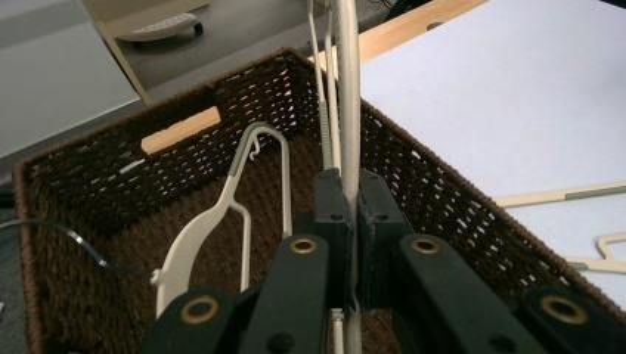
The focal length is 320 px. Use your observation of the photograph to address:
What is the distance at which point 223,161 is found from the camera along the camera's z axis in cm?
36.2

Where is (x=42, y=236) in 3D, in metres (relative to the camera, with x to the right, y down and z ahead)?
(-0.185, 0.042, 0.217)

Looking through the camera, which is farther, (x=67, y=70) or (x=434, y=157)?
(x=67, y=70)

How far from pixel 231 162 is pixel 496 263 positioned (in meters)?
0.277

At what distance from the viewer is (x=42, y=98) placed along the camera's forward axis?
1103mm

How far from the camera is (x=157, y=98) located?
142.2 centimetres

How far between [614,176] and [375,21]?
1604mm

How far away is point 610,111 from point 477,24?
247mm

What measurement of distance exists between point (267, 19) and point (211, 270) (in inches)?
69.92

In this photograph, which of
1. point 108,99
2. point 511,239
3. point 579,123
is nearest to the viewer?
point 511,239

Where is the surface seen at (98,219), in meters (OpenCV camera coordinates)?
(-0.207, 0.042, 0.307)

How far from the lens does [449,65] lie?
0.481m

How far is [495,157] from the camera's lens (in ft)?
1.222

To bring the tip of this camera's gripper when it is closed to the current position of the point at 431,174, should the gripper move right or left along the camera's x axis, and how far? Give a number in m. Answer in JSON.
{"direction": "right", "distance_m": 0.075}

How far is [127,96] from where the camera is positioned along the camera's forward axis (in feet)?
4.215

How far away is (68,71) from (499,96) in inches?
51.97

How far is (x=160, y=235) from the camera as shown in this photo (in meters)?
0.326

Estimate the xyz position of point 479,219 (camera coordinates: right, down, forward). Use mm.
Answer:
(109, 28, 207)

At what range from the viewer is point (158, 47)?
5.489 feet

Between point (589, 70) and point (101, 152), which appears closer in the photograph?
point (101, 152)

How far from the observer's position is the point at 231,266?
0.999ft

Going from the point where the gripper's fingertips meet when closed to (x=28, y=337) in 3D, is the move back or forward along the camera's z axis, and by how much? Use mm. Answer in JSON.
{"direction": "forward", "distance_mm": 59}

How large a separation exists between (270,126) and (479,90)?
297mm

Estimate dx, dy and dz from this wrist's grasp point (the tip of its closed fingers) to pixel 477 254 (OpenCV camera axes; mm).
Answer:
(108, 50, 116)

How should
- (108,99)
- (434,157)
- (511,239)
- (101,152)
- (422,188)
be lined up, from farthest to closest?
(108,99) > (101,152) > (422,188) > (434,157) > (511,239)

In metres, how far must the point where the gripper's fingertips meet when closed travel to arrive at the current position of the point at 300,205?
0.230

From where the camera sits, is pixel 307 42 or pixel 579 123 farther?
pixel 307 42
